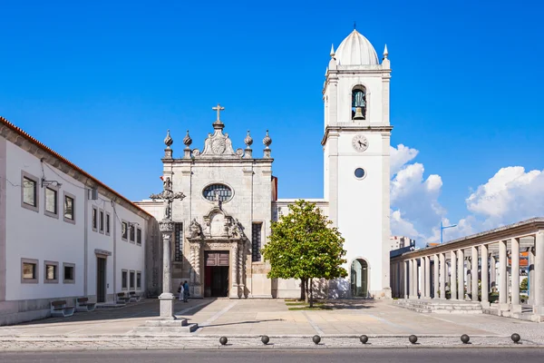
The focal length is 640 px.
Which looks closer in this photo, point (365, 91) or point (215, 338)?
point (215, 338)

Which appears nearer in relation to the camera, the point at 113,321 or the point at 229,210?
the point at 113,321

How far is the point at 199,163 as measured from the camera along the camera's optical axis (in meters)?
47.8

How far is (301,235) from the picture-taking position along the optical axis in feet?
116

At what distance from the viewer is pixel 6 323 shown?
22.4m

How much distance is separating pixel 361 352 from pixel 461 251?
2291 cm

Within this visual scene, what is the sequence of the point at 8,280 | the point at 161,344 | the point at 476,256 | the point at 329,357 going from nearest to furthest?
1. the point at 329,357
2. the point at 161,344
3. the point at 8,280
4. the point at 476,256

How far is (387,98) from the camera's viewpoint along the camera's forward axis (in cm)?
4612

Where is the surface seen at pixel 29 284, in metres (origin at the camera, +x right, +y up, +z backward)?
(-9.33, -3.96, -24.64)

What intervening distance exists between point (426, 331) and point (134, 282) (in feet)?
89.6

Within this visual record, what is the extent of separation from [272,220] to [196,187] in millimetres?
6388

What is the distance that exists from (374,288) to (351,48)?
17517 mm

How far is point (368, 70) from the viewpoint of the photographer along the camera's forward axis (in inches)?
1826

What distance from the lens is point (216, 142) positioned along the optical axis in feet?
158

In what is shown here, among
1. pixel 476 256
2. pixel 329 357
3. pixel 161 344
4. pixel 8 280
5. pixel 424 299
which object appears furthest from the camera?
pixel 424 299

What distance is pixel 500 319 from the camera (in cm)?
2659

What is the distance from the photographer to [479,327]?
22844mm

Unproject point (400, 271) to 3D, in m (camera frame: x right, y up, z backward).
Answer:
(11.35, -7.98, -56.69)

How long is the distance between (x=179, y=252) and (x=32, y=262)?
22226 millimetres

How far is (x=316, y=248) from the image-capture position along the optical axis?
34.6 metres

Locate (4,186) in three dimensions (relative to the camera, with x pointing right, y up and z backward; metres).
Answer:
(-9.44, -0.18, -22.64)

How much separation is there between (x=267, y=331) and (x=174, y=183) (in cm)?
2817
